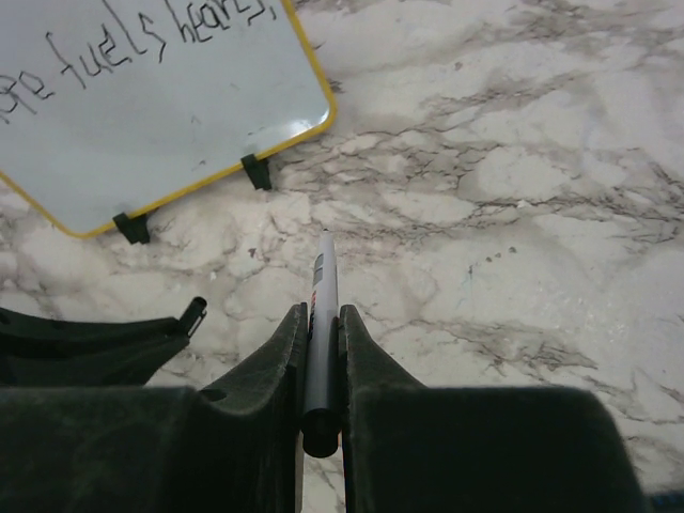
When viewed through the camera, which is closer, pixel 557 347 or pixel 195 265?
pixel 557 347

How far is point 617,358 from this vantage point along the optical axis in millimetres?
293

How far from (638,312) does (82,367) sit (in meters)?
0.361

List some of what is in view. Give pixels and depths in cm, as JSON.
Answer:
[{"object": "marker", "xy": [323, 283], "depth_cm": 16.4}]

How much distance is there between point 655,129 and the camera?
12.12 inches

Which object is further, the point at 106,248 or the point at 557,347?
the point at 106,248

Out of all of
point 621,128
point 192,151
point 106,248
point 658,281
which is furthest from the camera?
point 106,248

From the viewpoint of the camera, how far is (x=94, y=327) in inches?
10.14

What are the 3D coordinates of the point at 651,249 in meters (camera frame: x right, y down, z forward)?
(0.220, -0.007, 0.297)

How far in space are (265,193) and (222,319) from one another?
0.402ft

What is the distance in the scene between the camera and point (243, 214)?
0.396 metres

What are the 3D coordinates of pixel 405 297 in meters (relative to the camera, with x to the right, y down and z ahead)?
(0.049, 0.031, 0.342)

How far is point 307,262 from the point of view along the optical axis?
0.371 meters

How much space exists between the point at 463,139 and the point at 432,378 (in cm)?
19.6

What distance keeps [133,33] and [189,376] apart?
0.286 meters

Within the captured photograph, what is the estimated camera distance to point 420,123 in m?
0.360

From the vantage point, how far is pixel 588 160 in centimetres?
31.8

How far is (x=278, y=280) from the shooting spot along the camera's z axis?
0.376m
